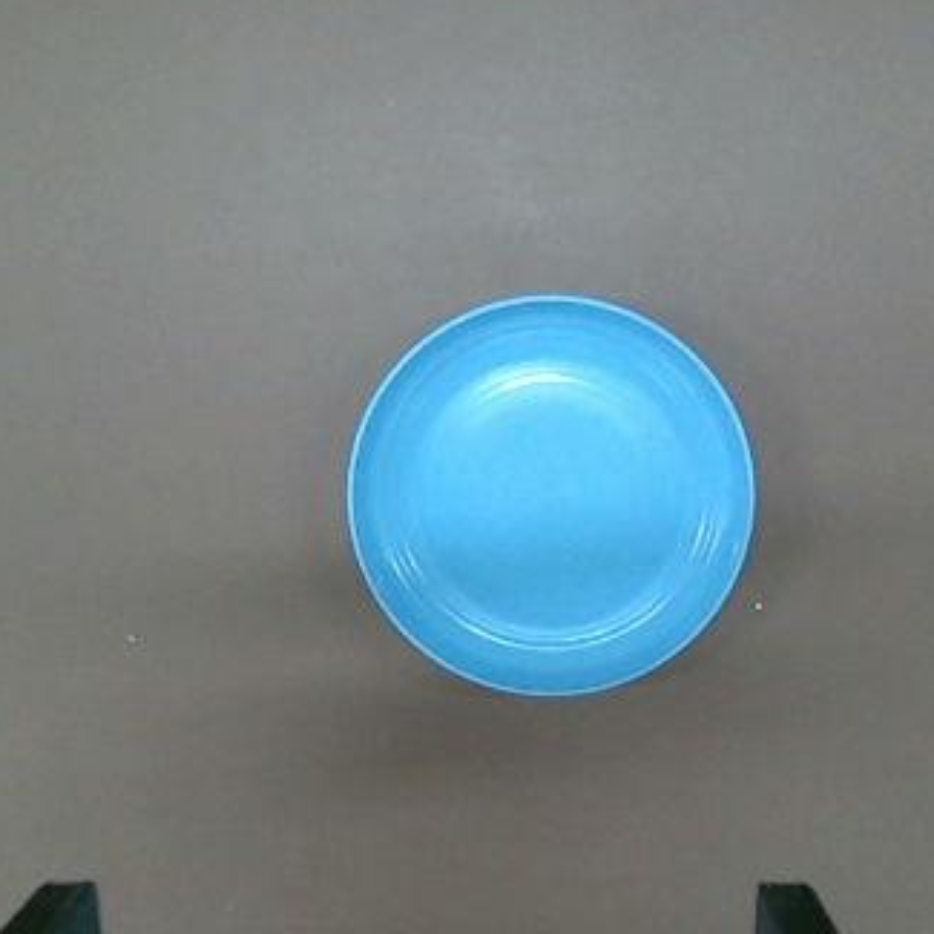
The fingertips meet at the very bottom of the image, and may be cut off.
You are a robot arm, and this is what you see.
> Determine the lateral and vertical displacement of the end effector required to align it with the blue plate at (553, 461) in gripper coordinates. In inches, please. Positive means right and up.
(+1.4, +1.6)
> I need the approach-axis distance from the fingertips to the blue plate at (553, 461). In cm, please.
40.2
